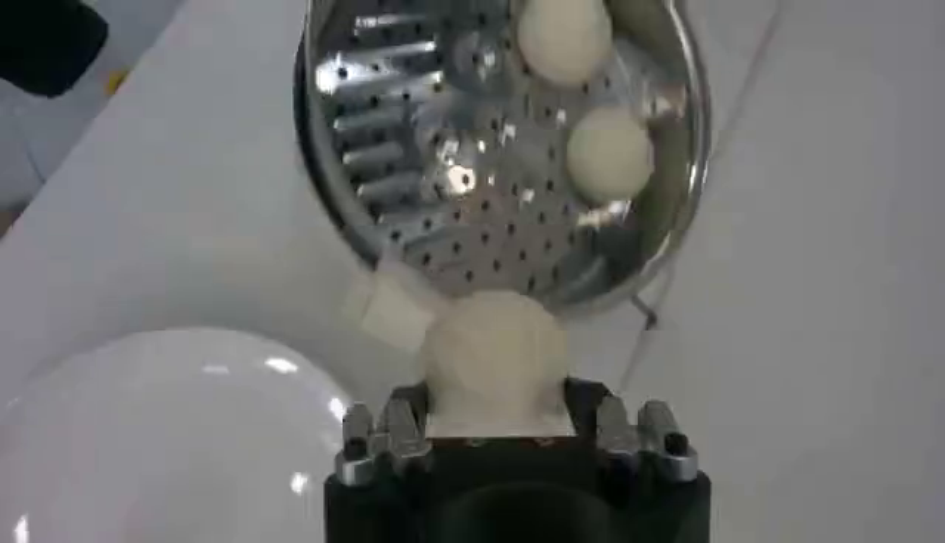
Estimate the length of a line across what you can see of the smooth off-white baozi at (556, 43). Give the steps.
Physical span ≈ 7.1 cm
Opposite edges: (519, 43), (612, 43)
Apparent span = 612 - 519 = 93 px
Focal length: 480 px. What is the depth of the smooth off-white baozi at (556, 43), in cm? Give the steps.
Distance = focal length × physical span / apparent span = 480 × 7.1 / 93 = 36.6 cm
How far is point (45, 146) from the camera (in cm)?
77.8
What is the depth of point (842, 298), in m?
0.569
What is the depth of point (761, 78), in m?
0.687
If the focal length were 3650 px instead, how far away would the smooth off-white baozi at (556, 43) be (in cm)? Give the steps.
Distance = focal length × physical span / apparent span = 3650 × 7.1 / 93 = 278.7 cm
